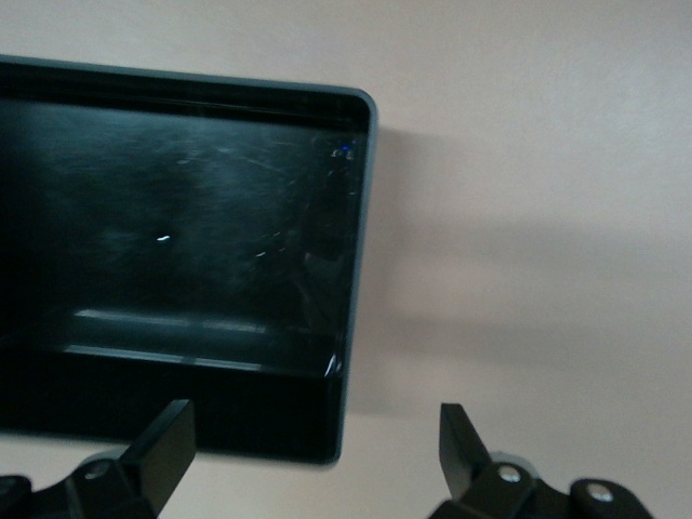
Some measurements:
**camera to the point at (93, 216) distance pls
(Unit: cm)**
34.1cm

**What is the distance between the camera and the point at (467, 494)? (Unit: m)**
0.097m

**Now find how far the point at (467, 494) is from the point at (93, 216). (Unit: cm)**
35.2cm

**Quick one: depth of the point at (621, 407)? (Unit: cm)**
38.0cm

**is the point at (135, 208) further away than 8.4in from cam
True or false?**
True

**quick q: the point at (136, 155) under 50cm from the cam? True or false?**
True

